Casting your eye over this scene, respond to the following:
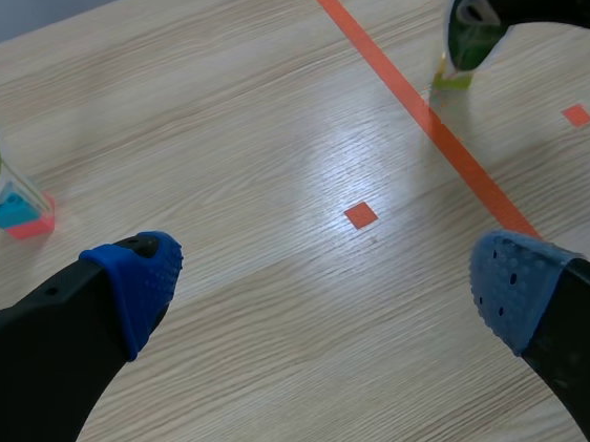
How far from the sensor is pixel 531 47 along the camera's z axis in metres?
0.401

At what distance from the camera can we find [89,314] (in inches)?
3.22

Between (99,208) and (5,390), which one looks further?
(99,208)

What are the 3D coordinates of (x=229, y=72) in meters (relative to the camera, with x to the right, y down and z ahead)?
(-0.066, -0.150, 0.420)

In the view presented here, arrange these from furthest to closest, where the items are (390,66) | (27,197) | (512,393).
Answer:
(390,66), (27,197), (512,393)

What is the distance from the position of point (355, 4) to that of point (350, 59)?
8.2 cm

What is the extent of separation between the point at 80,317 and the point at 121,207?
11.89 inches

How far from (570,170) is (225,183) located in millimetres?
288

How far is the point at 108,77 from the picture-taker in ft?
1.418

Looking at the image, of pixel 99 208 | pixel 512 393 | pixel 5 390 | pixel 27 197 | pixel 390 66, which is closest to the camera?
pixel 5 390

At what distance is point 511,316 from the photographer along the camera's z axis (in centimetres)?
9.4

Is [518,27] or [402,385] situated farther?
[518,27]

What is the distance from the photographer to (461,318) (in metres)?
0.292

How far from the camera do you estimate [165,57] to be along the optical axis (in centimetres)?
43.8

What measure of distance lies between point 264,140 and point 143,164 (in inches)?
4.44

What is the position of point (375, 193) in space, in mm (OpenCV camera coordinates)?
(66, -22, 344)

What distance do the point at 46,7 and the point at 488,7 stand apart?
0.740m

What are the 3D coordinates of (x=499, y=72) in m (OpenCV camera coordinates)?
(0.192, -0.140, 0.391)

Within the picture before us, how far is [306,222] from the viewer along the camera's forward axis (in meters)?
0.337

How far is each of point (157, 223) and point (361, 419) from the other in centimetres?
22.1

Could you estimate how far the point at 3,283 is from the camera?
0.334 m

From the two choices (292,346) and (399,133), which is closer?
(292,346)

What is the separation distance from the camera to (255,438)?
26.8 centimetres
